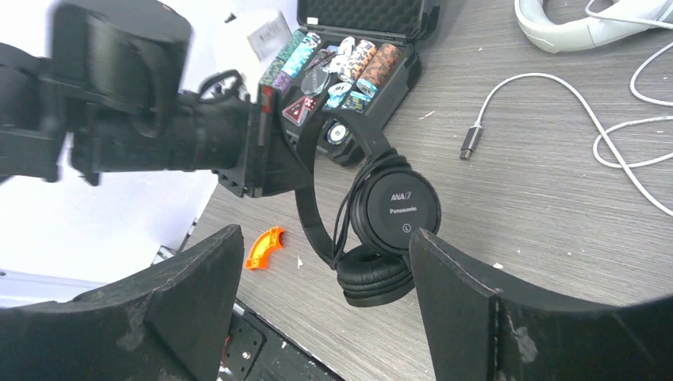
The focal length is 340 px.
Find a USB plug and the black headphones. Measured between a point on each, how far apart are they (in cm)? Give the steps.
USB plug: at (471, 142), depth ≈ 43.6 cm
Black headphones: at (391, 200), depth ≈ 26.1 cm
Difference in the image plane ≈ 14.9 cm
Depth difference = 43.6 - 26.1 = 17.5 cm
Distance = sqrt(difference in the image plane^2 + depth difference^2) = sqrt(14.9^2 + 17.5^2) = 23.0 cm
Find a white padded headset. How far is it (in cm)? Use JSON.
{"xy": [609, 25], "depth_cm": 35.4}
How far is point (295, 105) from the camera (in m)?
0.615
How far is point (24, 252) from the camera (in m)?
0.602
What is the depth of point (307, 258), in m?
0.526
